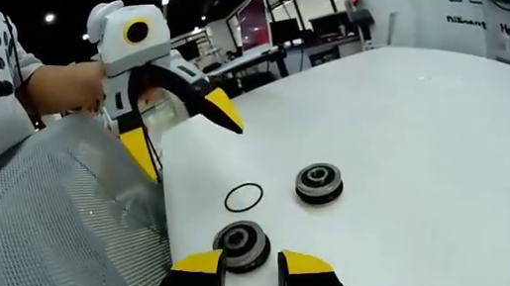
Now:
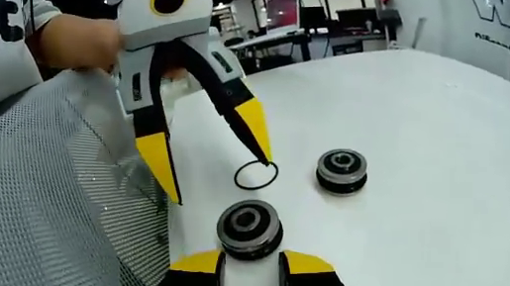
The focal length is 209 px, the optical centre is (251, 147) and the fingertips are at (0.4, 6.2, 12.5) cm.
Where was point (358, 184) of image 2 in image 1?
[336, 193]
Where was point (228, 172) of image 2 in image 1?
[218, 197]
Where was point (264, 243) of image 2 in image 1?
[254, 256]
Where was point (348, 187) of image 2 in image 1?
[326, 198]
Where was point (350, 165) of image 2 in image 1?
[325, 178]
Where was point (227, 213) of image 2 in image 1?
[220, 235]
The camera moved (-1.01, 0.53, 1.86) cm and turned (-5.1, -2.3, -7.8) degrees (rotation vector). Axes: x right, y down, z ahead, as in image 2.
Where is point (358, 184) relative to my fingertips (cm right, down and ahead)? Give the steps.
In image 1: (336, 193)
Lens distortion: too large to triangulate
Depth by eye ~ 14.5 cm
Right of the camera ~ 8.3 cm
Down from the camera ~ 2.8 cm
Offset = (right, down, depth) - fingertips = (8.3, 2.8, 14.5) - (0.4, 6.2, 12.5) = (7.9, -3.4, 2.0) cm
Would the fingertips close on that exact spot? no
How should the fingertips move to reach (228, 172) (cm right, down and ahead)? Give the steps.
In image 1: (218, 197)
Lens distortion: small
Without the rotation = (218, 197) rotated by (5.1, 2.3, 7.8) degrees = (222, 173)
Parallax in x = 222 - 228 = -6 px, too small to triangulate
Depth by eye ~ 21.2 cm
Right of the camera = (x - centre x) * depth / focal length = (228 - 251) * 21.2 / 209 = -2.3 cm
Down from the camera = (y - centre y) * depth / focal length = (172 - 147) * 21.2 / 209 = 2.5 cm
Offset = (right, down, depth) - fingertips = (-2.3, 2.5, 21.2) - (0.4, 6.2, 12.5) = (-2.7, -3.7, 8.7) cm
Would the fingertips close on that exact spot? no
